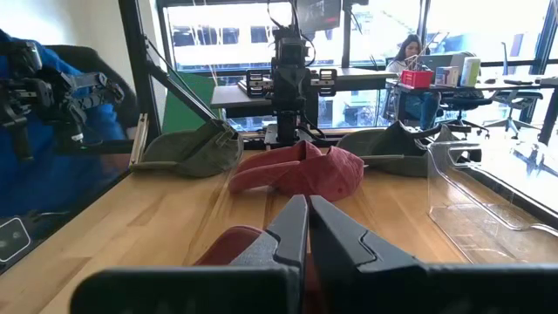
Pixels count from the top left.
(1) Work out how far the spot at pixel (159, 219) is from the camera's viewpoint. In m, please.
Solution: 0.45 meters
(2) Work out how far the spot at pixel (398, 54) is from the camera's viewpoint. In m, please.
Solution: 2.81 meters
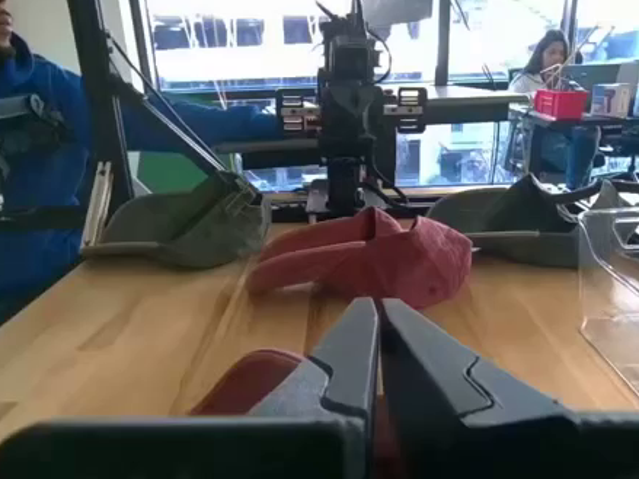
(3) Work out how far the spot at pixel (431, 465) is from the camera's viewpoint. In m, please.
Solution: 0.07 meters
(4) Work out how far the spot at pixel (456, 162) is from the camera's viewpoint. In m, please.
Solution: 3.19 meters
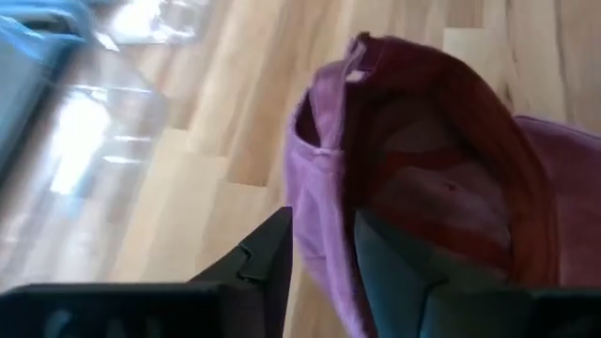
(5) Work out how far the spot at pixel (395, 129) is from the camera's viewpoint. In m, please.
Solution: 0.22 meters
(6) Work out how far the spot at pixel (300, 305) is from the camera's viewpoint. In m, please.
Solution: 0.23 meters
